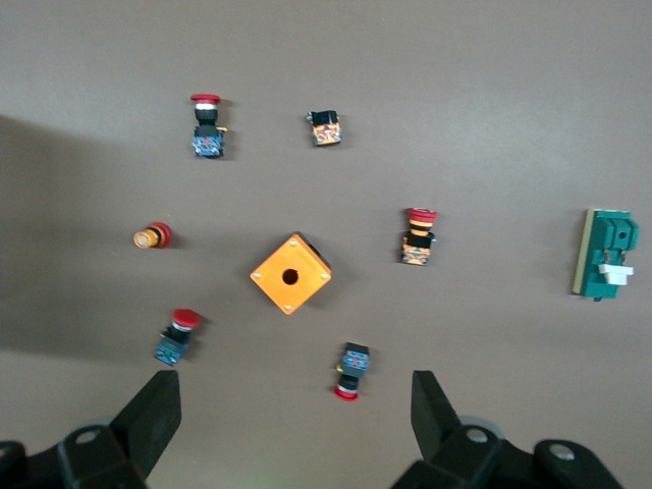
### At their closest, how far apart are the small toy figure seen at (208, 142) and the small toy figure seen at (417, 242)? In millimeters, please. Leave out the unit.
259

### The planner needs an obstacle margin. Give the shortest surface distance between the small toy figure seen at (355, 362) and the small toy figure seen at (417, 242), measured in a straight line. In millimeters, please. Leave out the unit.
140

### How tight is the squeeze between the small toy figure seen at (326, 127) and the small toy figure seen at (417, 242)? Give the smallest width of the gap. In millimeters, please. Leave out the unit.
129

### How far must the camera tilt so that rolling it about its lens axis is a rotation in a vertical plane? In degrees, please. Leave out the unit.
80

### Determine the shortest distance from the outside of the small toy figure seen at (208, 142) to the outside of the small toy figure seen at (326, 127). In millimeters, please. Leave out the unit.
105

